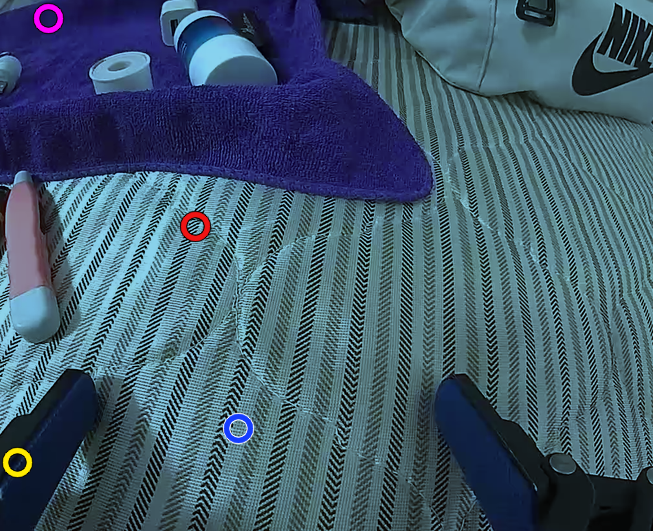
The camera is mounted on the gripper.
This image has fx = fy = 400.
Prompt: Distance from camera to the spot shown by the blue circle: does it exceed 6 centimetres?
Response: yes

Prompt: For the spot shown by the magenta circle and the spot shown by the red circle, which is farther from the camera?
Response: spot shown by the magenta circle

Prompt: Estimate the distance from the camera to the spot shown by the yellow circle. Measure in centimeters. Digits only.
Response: 5.4

